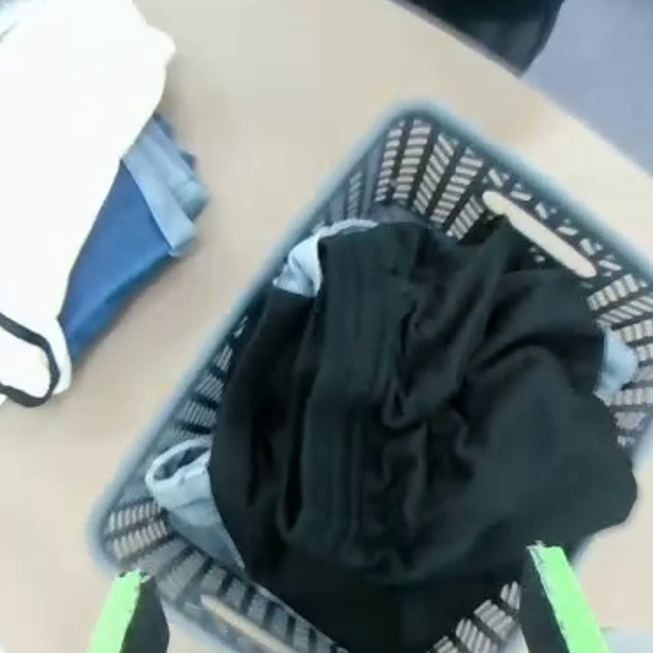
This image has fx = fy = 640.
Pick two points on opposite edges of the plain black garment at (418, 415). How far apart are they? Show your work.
True span ~ 23.5 cm
Edge pixels: (233, 538), (587, 304)
Apparent span = sqrt((587 - 233)**2 + (538 - 304)**2) = 424 px
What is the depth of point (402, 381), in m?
0.312
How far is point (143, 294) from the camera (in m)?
0.427
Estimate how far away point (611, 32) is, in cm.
144.7
